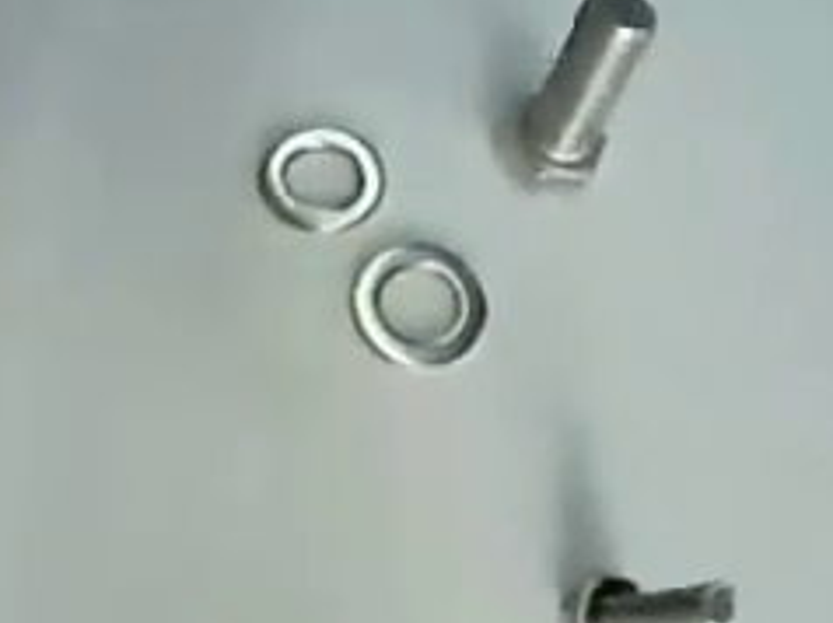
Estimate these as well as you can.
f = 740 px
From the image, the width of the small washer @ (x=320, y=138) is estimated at 3.5 cm.
